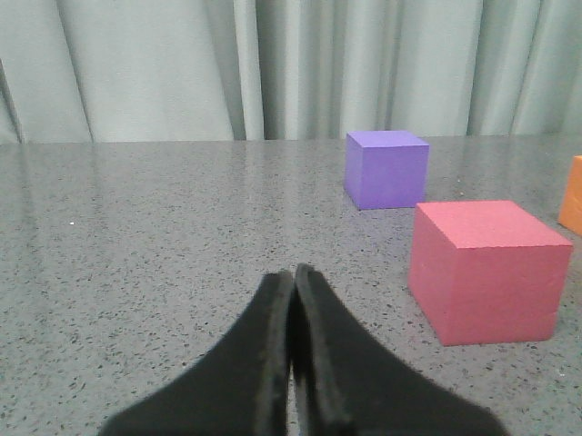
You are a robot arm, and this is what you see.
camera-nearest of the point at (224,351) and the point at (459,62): The point at (224,351).
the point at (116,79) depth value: 61 centimetres.
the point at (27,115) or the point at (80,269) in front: The point at (80,269).
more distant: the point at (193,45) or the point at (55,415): The point at (193,45).
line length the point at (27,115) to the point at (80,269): 40 centimetres.
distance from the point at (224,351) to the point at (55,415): 17 centimetres.
